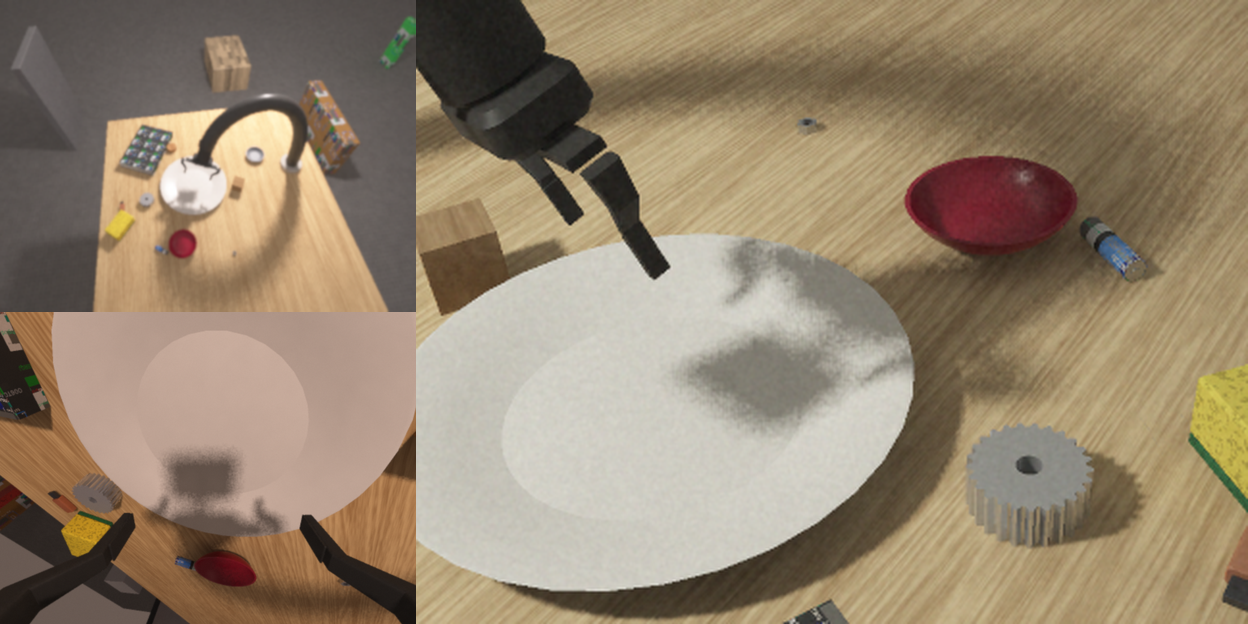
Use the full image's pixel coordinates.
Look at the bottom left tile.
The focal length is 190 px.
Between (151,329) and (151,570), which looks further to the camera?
(151,570)

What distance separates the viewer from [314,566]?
0.895 ft

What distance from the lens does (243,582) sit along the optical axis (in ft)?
1.04

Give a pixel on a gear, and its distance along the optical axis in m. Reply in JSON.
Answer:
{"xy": [98, 491], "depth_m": 0.239}

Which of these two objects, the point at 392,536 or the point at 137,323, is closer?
the point at 137,323

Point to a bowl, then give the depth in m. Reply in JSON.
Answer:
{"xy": [226, 569], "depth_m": 0.332}

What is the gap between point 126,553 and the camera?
1.303 ft

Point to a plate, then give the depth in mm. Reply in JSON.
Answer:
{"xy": [239, 398], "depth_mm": 147}

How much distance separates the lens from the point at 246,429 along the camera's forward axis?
0.529ft

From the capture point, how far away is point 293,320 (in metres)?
0.11

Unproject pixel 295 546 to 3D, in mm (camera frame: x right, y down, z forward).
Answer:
(121, 107, 252)

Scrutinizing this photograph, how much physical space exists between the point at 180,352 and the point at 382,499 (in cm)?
22.3

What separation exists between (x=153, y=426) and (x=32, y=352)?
11.3cm

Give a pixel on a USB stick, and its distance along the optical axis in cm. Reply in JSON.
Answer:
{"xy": [62, 501], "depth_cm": 30.3}

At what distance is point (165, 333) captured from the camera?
0.13m

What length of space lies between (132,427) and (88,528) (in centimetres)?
21.4

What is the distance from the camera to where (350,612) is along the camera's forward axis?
342mm

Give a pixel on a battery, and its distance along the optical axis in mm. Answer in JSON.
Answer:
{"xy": [185, 563], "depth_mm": 340}

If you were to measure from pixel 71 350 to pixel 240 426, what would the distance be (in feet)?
0.44

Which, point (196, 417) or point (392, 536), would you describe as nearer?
point (196, 417)

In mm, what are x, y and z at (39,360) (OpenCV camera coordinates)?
(-144, -93, 173)

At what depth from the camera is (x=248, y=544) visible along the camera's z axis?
0.28 m

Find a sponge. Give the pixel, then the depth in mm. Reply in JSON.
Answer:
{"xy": [85, 532], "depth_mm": 302}
